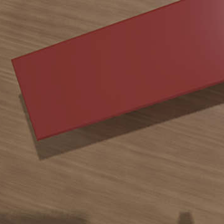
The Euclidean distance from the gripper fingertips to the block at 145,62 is 9 centimetres.
